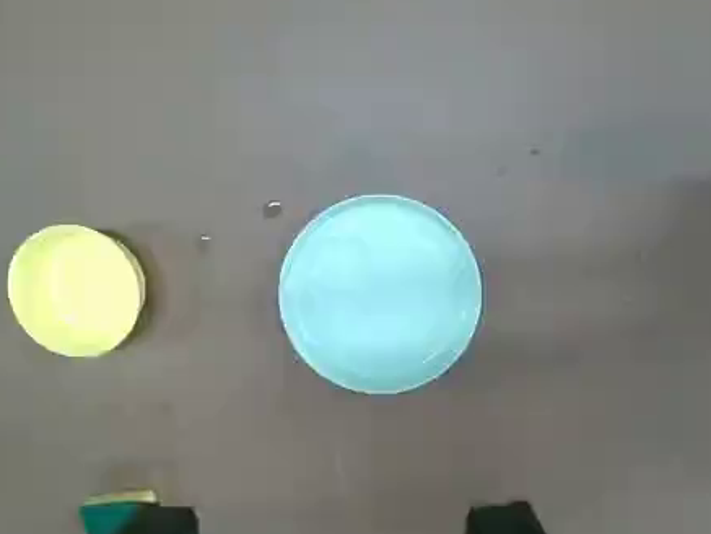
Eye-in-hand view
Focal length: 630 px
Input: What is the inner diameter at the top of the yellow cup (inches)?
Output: 4
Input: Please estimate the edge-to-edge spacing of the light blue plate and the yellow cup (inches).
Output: 5
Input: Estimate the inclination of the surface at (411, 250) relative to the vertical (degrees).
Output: 89
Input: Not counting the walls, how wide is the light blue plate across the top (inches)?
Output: 7
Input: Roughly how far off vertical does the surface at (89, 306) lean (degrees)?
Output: 88
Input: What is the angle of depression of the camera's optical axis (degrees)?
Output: 82
